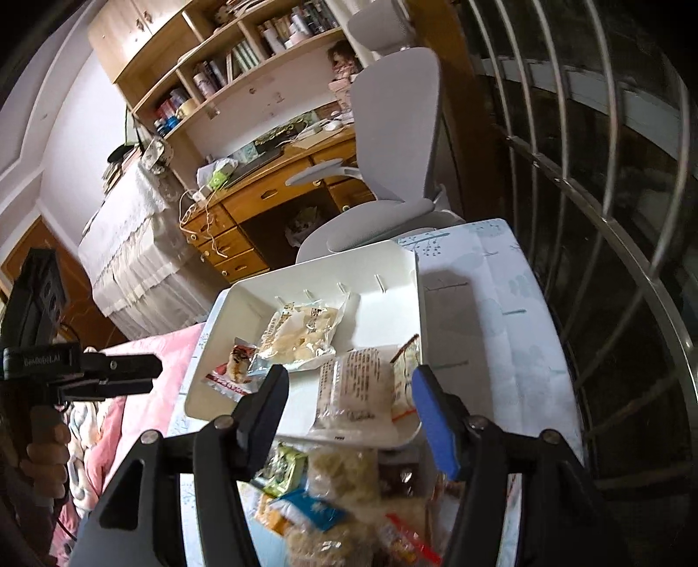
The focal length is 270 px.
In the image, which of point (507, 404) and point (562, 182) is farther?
point (562, 182)

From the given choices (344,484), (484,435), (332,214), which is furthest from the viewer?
(332,214)

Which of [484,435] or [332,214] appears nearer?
[484,435]

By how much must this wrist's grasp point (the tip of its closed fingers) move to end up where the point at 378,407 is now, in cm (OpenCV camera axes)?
(2.7, 7.1, 12.1)

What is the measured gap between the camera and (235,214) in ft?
3.79

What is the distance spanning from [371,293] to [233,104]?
153.0cm

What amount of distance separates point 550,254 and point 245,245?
130.8 centimetres

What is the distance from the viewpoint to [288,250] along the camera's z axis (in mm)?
1599

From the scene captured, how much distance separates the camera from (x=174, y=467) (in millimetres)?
58

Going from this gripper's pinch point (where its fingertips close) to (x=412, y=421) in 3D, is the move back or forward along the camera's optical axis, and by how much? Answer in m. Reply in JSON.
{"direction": "forward", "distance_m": 0.109}

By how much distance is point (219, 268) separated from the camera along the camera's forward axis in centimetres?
142.4

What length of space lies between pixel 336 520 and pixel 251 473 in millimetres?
213

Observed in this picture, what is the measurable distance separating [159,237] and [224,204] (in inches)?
19.32

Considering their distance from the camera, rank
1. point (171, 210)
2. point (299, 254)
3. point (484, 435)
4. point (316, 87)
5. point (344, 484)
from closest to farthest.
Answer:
point (484, 435) < point (344, 484) < point (299, 254) < point (316, 87) < point (171, 210)

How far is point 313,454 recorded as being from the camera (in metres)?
0.25

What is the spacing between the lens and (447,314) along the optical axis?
337 mm

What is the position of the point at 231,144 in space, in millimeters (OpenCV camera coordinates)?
(-736, -967, 1339)

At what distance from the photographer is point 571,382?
0.21 metres

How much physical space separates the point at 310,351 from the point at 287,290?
5.44 inches

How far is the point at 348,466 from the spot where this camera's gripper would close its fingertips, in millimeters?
159

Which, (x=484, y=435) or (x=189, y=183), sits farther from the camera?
(x=189, y=183)

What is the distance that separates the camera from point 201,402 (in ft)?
1.06

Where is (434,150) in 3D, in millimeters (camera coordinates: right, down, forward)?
(186, -327, 498)

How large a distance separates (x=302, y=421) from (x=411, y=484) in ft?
0.54

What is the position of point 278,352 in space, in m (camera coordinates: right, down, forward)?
(-0.096, 0.071, 0.347)

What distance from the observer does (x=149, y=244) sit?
1.18 m

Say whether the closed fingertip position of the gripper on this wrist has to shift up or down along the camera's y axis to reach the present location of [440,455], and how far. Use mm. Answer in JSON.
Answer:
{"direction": "down", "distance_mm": 18}
